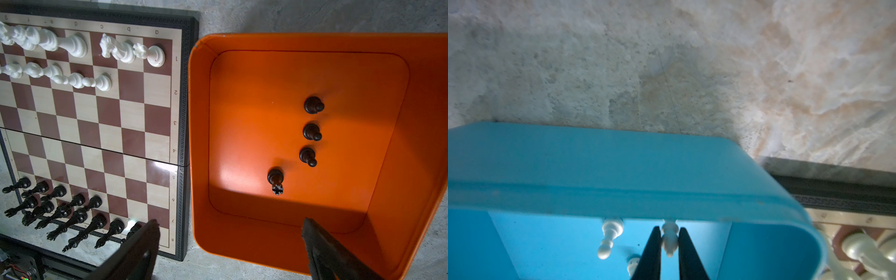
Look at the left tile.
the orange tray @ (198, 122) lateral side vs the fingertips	left
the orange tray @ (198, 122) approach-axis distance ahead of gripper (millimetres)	72
